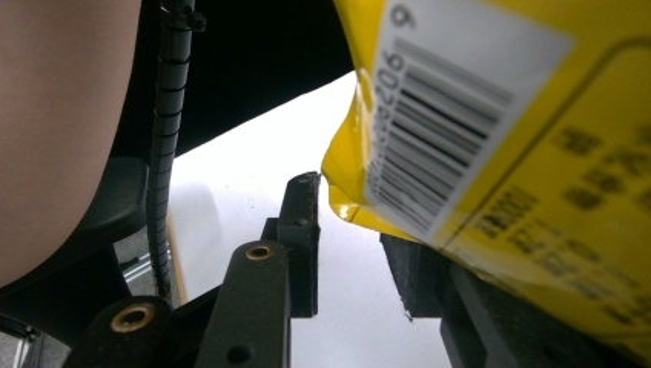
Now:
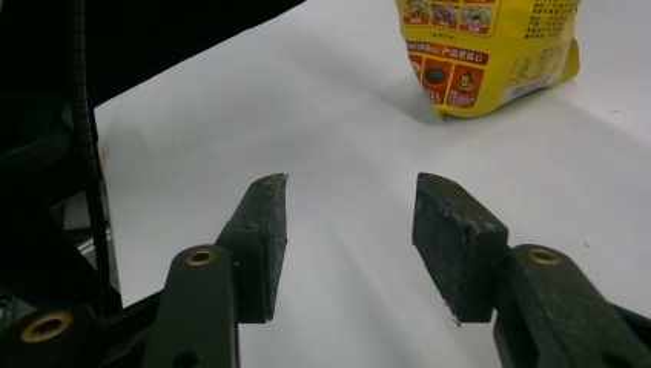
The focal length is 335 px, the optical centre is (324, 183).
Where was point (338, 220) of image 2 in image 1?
hidden
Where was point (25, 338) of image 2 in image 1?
on the gripper
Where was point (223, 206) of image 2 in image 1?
hidden
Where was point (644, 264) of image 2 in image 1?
out of view
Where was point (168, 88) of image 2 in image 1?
[232, 148]
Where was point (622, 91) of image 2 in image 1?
out of view
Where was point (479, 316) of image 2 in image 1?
on the gripper
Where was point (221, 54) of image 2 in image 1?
[282, 117]
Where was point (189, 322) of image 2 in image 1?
on the gripper
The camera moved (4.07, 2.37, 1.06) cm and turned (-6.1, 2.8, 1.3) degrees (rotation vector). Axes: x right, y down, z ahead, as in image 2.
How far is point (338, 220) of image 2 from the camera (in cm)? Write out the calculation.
In image 1: hidden, so can't triangulate
Depth by eye ≈ 19.7 cm
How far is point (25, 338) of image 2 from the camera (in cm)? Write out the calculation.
In image 1: it moves with the camera, so can't triangulate
Depth by eye ≈ 5.3 cm
